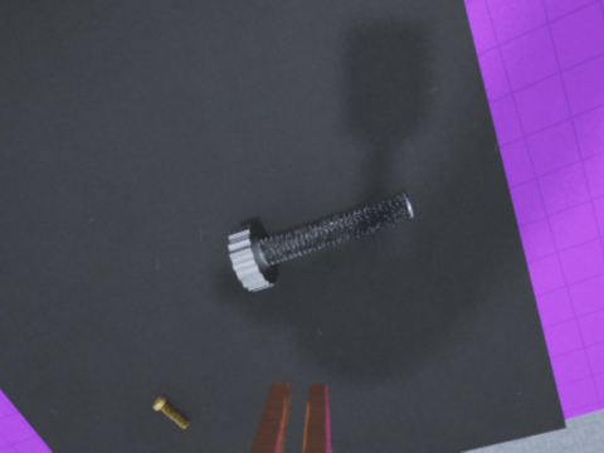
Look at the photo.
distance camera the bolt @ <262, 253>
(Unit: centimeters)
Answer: approx. 23.6 cm
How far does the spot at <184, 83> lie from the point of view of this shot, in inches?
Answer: approx. 9.1 in
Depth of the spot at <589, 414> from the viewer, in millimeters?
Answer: approx. 1120 mm
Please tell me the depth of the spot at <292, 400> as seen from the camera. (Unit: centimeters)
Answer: approx. 30.6 cm
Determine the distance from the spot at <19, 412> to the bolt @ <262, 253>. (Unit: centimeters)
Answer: approx. 25.1 cm
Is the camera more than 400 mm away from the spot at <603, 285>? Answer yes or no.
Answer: no
